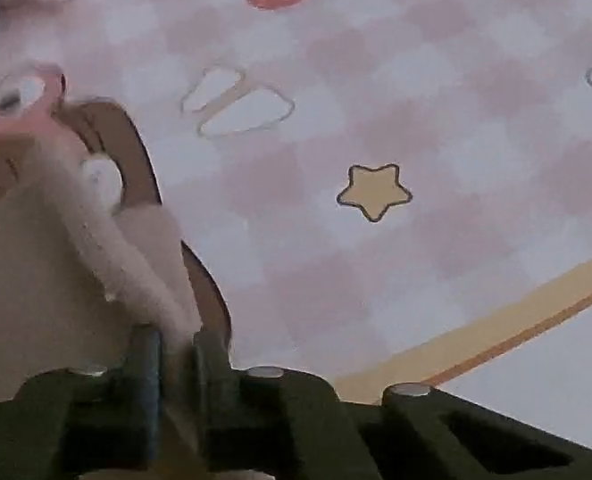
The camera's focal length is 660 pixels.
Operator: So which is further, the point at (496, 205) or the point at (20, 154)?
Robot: The point at (20, 154)
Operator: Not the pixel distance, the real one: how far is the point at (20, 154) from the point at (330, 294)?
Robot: 15.5 centimetres
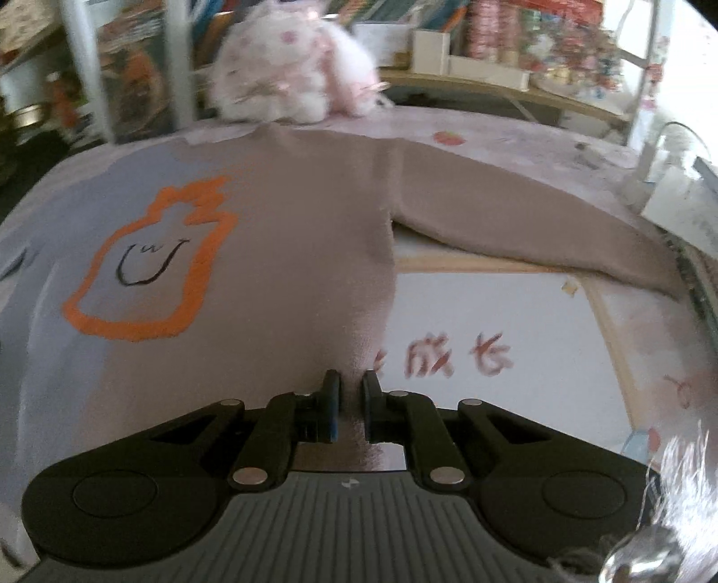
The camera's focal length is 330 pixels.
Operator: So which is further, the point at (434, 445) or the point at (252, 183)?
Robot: The point at (252, 183)
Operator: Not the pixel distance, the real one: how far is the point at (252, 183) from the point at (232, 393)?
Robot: 20.1 centimetres
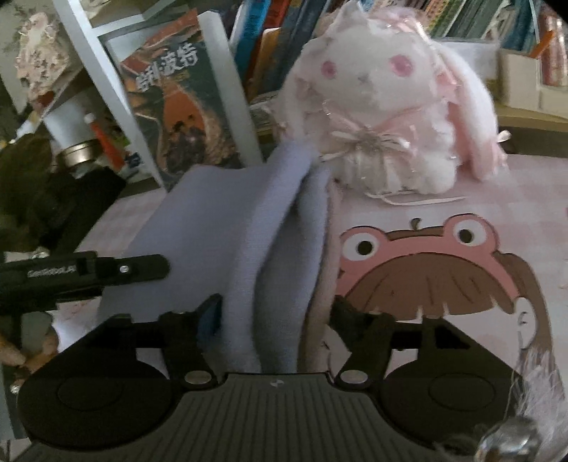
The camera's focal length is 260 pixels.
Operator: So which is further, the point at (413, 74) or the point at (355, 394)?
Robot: The point at (413, 74)
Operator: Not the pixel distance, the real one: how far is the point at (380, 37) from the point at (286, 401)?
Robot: 22.4 centimetres
